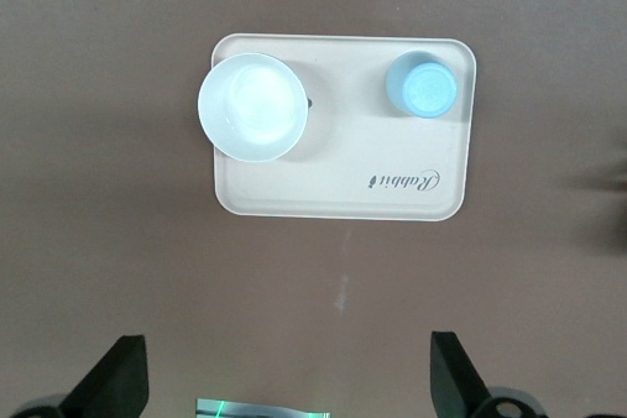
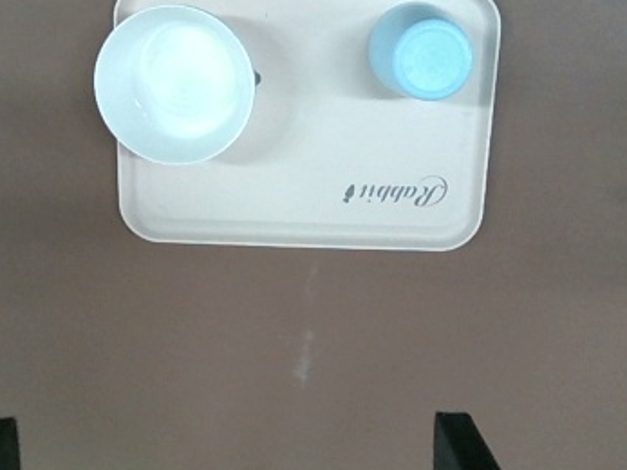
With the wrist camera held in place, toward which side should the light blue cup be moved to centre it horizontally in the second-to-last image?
left
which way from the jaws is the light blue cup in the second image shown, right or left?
right
